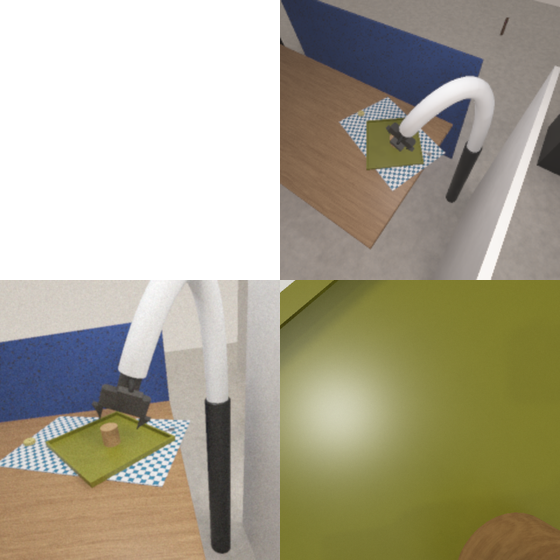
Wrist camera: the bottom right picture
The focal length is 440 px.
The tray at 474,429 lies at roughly eighteen centimetres from the camera.
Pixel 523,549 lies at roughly fifteen centimetres from the camera.
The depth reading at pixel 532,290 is eighteen centimetres.
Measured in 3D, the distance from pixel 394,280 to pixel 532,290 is six centimetres.
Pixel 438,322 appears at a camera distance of seventeen centimetres.
